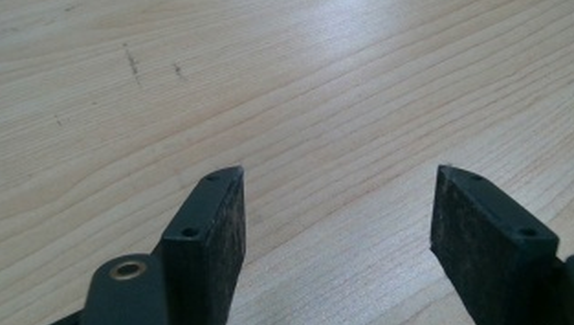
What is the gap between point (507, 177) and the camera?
0.164 m

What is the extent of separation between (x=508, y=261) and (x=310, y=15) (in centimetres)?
20.1

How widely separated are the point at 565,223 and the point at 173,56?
204 mm

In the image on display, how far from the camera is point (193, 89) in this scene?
20.8 cm

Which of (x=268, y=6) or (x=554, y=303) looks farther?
(x=268, y=6)

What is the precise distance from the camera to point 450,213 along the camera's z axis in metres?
0.092

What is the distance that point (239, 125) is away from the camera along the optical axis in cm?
19.1

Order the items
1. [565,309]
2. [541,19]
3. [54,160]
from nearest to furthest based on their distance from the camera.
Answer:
[565,309]
[54,160]
[541,19]

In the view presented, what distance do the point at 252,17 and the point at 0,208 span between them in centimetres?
16.2

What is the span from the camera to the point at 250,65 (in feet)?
0.709

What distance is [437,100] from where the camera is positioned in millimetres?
192

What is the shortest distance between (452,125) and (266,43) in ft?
0.361

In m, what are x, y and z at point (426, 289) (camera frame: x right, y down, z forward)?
(0.050, 0.045, 0.139)

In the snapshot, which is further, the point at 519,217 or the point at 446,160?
the point at 446,160

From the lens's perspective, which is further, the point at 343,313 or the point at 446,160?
the point at 446,160

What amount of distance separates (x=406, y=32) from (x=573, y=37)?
90 mm

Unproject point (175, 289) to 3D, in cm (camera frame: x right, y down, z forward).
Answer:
(-2.0, 2.3, 7.3)

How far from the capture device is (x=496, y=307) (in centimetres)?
7.3

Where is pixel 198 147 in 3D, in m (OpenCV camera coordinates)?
(-0.040, -0.007, 0.185)

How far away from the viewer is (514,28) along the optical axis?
220 mm

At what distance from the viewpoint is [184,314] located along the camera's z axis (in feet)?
0.242

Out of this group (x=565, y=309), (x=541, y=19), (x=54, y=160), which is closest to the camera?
(x=565, y=309)

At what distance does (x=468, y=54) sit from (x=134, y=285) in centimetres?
20.5
